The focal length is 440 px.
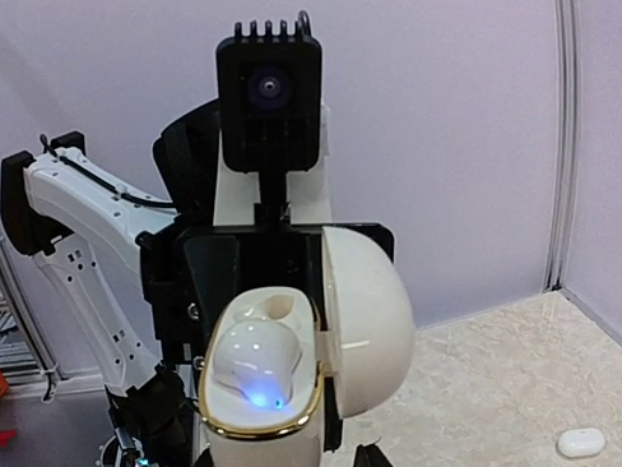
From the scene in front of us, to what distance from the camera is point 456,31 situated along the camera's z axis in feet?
1.998

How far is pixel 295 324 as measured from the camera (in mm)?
87

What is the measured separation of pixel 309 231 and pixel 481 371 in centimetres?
57.3

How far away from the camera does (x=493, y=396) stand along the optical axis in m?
0.572

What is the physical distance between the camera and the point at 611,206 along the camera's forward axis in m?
0.640

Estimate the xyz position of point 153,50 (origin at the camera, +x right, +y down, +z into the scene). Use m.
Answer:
(-0.216, -0.257, 0.543)

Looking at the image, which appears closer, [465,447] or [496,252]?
[465,447]

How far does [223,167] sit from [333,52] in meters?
0.478

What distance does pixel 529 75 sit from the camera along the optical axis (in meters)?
0.660

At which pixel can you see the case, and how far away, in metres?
[258, 454], 0.065 metres

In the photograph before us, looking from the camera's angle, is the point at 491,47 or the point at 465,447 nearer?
the point at 465,447

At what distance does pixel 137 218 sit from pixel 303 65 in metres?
0.223

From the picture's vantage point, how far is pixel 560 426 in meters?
0.492

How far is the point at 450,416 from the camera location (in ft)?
1.819

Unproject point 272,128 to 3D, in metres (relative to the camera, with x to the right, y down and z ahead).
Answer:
(-0.013, -0.037, 0.148)

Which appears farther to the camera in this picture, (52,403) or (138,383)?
(52,403)

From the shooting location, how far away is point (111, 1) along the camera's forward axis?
0.503 metres

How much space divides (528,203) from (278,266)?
73.2cm
